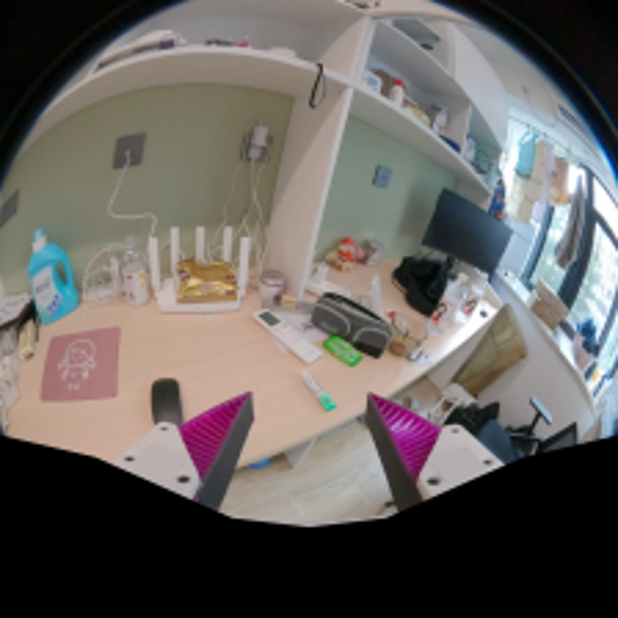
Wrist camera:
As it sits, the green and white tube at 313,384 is eighteen millimetres tall.
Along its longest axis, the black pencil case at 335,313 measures one hundred ninety millimetres.
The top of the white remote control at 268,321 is twenty-two millimetres above the table.
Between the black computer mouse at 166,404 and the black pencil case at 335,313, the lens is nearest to the black computer mouse.
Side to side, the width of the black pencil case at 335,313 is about seventy-eight millimetres.
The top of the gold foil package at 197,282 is one hundred thirteen millimetres above the table.
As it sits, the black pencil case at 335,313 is ninety-seven millimetres tall.
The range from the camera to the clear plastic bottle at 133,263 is four hundred sixty-four millimetres.
